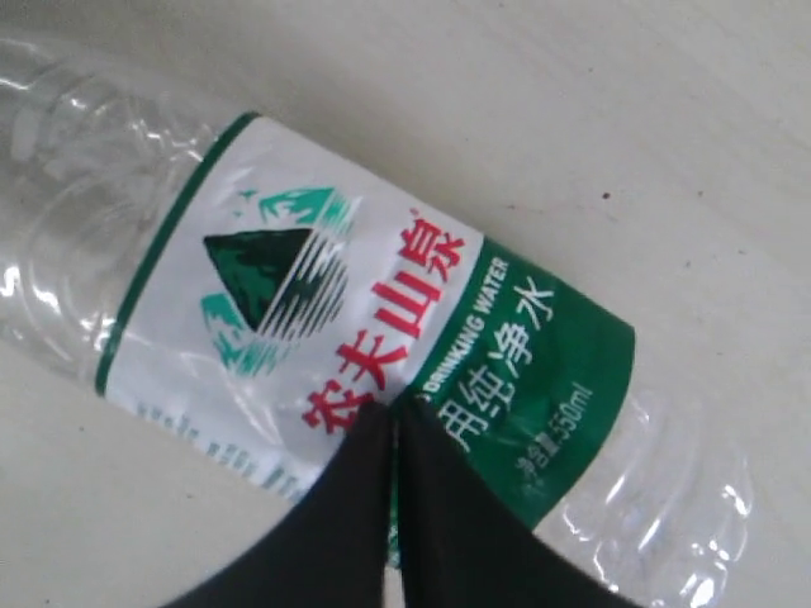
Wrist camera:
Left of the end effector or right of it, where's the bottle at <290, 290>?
left
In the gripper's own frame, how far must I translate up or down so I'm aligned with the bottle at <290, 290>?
29 mm up
